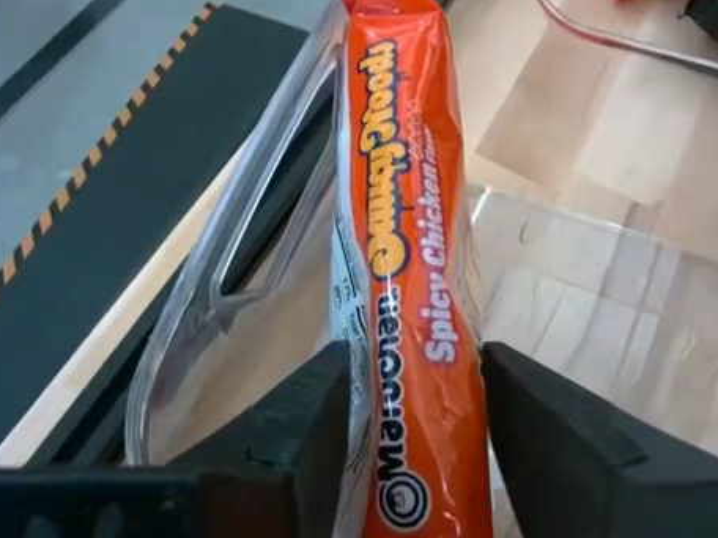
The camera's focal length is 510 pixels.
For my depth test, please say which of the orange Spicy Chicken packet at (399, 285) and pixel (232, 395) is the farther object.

pixel (232, 395)

